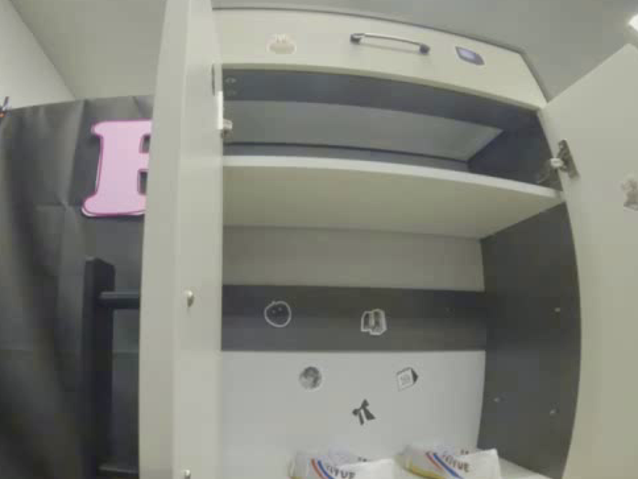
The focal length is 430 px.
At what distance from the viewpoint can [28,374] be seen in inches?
32.02

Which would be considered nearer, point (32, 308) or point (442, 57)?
point (442, 57)

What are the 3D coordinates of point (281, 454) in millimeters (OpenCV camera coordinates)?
(-52, 457, 701)

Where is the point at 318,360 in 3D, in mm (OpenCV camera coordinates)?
(4, 256, 765)

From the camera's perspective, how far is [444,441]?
76.0 centimetres

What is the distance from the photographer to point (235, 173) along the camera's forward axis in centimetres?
58.0

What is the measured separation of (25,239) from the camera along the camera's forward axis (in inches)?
37.22

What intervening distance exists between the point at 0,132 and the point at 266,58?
40.78 inches

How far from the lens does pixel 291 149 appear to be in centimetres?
85.2

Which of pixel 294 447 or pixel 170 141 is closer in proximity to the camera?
pixel 170 141

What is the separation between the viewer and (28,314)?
2.854ft

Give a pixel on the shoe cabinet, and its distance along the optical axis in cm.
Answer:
(373, 193), 66.9 cm

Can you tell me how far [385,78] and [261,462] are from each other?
2.575 feet

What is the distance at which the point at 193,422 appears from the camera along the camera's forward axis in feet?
0.660

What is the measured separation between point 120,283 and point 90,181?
0.372m

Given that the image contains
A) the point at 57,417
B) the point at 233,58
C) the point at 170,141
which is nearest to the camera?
the point at 170,141

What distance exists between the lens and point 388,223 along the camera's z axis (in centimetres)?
82.4

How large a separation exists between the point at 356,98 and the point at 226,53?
0.727 feet
